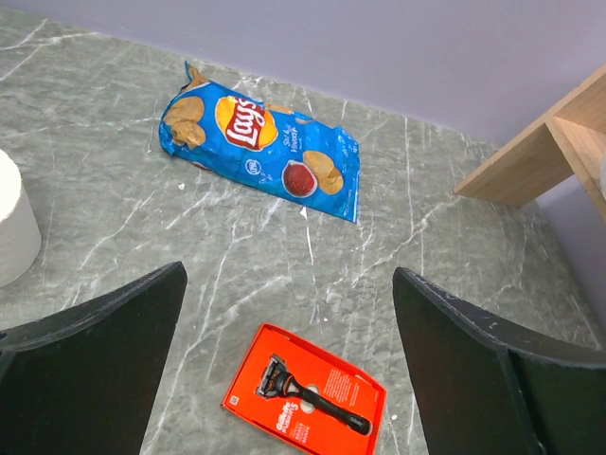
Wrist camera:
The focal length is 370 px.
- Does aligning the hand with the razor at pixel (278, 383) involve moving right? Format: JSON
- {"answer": false}
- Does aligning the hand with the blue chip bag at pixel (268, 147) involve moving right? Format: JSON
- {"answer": false}
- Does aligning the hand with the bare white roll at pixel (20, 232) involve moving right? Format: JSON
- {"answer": false}
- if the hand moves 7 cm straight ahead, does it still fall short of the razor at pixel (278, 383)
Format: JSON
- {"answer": false}
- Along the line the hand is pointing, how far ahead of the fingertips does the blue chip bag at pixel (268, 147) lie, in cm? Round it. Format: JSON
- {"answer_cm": 35}
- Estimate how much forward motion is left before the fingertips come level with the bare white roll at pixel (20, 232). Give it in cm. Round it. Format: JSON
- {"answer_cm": 12}
